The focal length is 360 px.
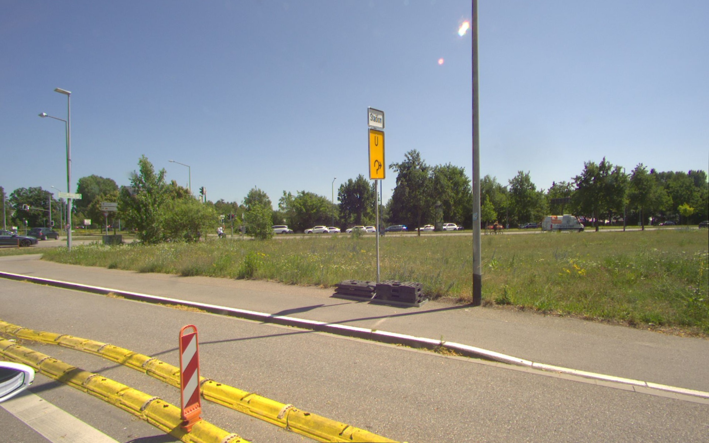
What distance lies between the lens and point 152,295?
7991 millimetres

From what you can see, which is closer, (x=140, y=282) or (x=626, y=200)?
(x=140, y=282)

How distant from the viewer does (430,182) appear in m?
44.6

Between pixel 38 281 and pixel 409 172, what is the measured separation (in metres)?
38.2

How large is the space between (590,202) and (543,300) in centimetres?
5670

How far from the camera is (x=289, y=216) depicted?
71947 mm

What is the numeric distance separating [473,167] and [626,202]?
61325 mm

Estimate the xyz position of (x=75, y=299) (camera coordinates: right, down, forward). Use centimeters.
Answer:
(-625, 153, 811)

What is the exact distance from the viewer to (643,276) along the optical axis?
879 cm

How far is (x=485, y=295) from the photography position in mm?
6834

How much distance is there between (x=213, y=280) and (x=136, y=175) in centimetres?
1844

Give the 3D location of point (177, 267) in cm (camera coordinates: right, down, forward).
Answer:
(-576, 122, 1174)

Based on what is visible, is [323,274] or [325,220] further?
[325,220]

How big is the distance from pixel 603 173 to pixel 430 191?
30343mm

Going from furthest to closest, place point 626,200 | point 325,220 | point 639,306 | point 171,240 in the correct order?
1. point 325,220
2. point 626,200
3. point 171,240
4. point 639,306

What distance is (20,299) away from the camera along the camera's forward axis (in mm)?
8087

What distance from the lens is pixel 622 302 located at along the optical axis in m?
6.09

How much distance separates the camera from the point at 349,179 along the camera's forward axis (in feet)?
230

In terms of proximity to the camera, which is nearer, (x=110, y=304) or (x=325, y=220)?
(x=110, y=304)

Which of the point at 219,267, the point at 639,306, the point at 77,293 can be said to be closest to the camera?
the point at 639,306

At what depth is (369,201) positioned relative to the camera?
69.7m

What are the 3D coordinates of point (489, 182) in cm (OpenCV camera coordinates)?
(2934, -947, 7897)

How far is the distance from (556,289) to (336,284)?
4611mm
